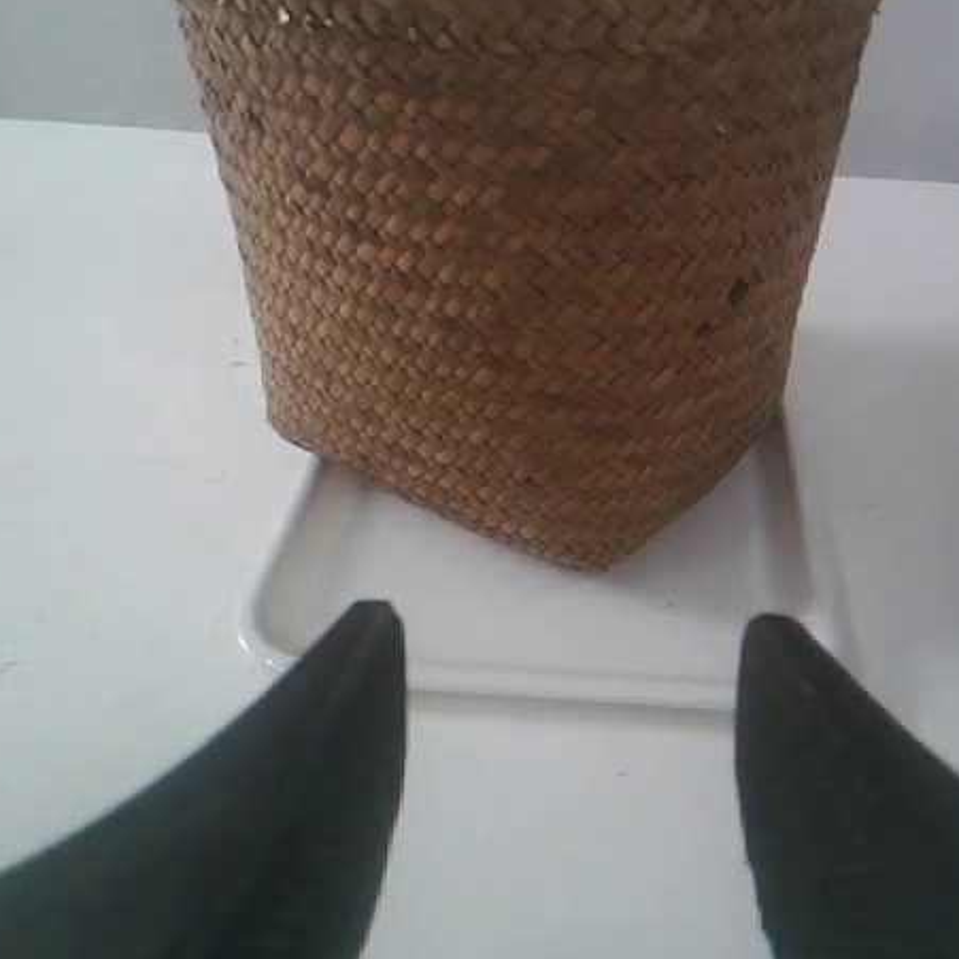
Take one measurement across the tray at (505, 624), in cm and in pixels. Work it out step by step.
True size ≈ 18.7 cm
Opposite edges: (245, 610), (811, 559)
Apparent size = √((811 − 245)² + (610 − 559)²) = 568 px
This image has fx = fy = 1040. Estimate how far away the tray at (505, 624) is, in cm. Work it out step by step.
Distance from the camera = focal length × true size / apparent size = 1040 × 18.7 / 568 = 34.2 cm
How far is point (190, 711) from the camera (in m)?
0.30
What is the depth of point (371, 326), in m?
0.29
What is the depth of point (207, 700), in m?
0.30
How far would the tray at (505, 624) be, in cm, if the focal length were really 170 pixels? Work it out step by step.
Distance from the camera = focal length × true size / apparent size = 170 × 18.7 / 568 = 5.6 cm
